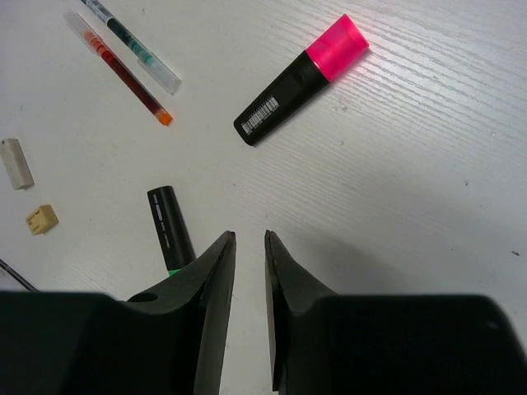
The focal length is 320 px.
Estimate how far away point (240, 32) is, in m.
0.238
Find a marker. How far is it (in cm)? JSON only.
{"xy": [77, 24], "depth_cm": 29.4}
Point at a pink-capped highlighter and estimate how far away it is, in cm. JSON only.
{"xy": [341, 45], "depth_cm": 20.1}
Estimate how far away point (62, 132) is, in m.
0.328
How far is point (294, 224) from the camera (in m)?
0.250
